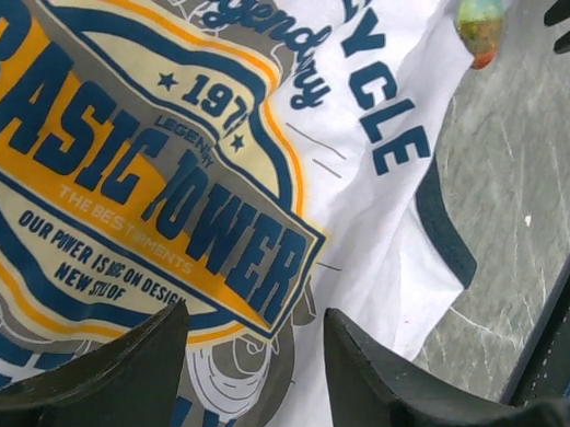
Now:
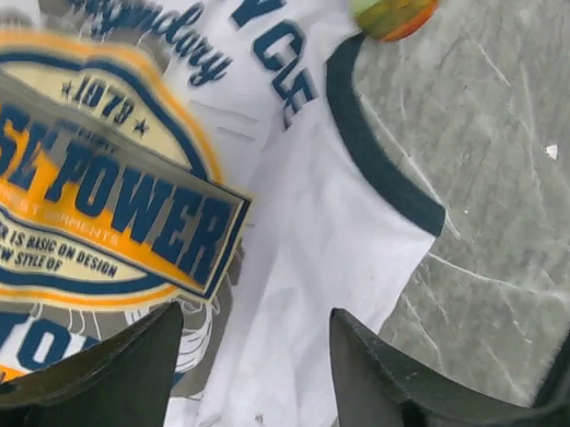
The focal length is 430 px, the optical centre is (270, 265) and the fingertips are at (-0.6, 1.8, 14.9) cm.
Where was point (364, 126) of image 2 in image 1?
[436, 181]
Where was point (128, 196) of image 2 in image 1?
[209, 218]
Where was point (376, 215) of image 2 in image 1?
[428, 265]
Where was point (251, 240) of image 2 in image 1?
[318, 280]
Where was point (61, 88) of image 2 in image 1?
[158, 78]
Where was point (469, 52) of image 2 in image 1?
[495, 126]
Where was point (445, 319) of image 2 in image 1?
[444, 359]
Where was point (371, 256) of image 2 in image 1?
[410, 302]
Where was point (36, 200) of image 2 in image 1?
[112, 211]
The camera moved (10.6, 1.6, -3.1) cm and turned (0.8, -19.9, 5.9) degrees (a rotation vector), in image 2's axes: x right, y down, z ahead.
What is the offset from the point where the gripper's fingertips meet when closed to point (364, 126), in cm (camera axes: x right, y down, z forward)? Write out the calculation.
In image 1: (436, 181)
Lens distortion: small
Corrected for the turn = (436, 181) rotated by (-0.8, 19.9, -5.9) degrees = (630, 139)
Parallax in x = 630 - 364 = 266 px
Pixels from centre = 630 - 270 = 360 px
Depth = (focal length * move right - pixels from centre * move ahead) / parallax = (430 * 10.6 - 360 * (-3.1)) / 266 = (4558 - (-1116)) / 266 = 5674 / 266 = 21.3 cm
Right of the camera = (x - centre x) * depth / focal length = (364 - 270) * 21.3 / 430 = 4.7 cm
Down from the camera = (y - centre y) * depth / focal length = (126 - 265) * 21.3 / 430 = -6.9 cm
Offset = (right, down, depth) - fingertips = (4.7, -6.9, 21.3) - (-0.6, 1.8, 14.9) = (5.3, -8.7, 6.4) cm
Is that point where the fingertips would close? no
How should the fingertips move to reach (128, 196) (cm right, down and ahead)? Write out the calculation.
In image 1: (209, 218)
Lens distortion: small
Corrected for the turn = (209, 218) rotated by (-0.8, 19.9, -5.9) degrees = (355, 222)
Parallax in x = 355 - 128 = 227 px
Pixels from centre = 355 - 270 = 85 px
Depth = (focal length * move right - pixels from centre * move ahead) / parallax = (430 * 10.6 - 85 * (-3.1)) / 227 = (4558 - (-263.5)) / 227 = 4821.5 / 227 = 21.2 cm
Right of the camera = (x - centre x) * depth / focal length = (128 - 270) * 21.2 / 430 = -7.0 cm
Down from the camera = (y - centre y) * depth / focal length = (196 - 265) * 21.2 / 430 = -3.4 cm
Offset = (right, down, depth) - fingertips = (-7.0, -3.4, 21.2) - (-0.6, 1.8, 14.9) = (-6.4, -5.2, 6.3) cm
Is that point where the fingertips would close? no
